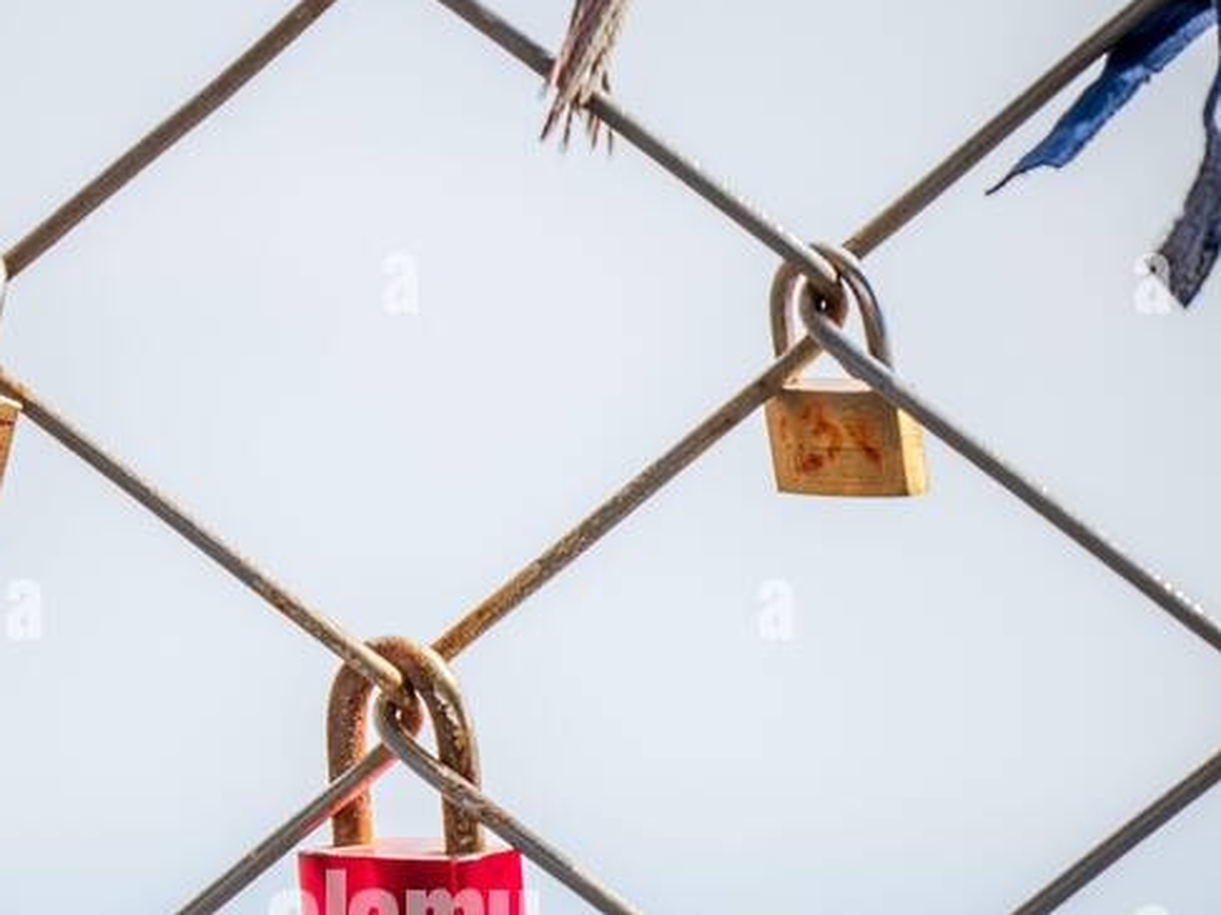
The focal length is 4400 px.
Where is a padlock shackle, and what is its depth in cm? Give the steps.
Position in the image: (445, 725)
Edge pixels: (384, 635), (455, 858)
Apparent span = √((455 - 384)² + (858 - 635)²) = 234 px
Physical span ≈ 3.5 cm
Depth = focal length · physical span / apparent span = 4400 · 3.5 / 234 = 65.8 cm
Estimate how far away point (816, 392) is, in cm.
65.4
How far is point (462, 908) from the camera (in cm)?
66.0
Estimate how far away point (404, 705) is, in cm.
66.7
